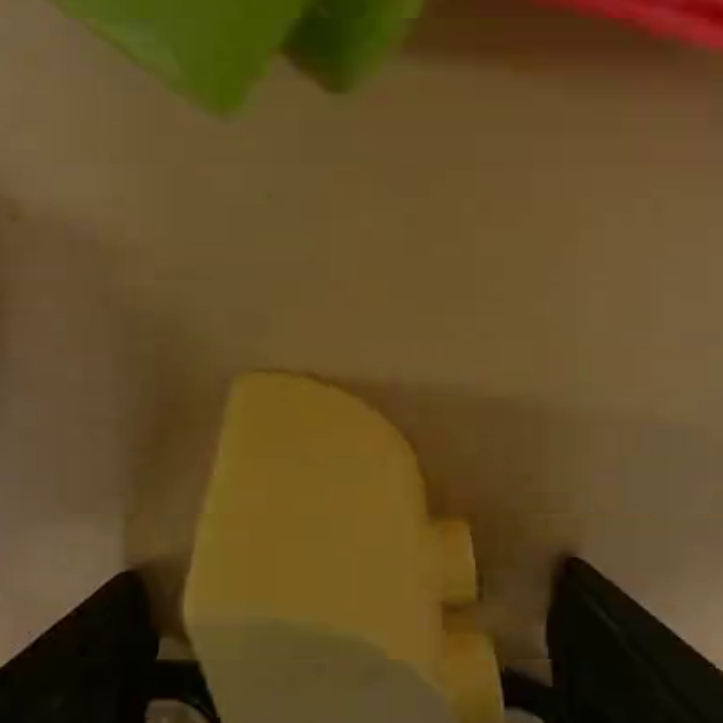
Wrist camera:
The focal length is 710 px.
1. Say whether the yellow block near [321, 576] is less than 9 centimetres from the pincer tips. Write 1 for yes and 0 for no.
1
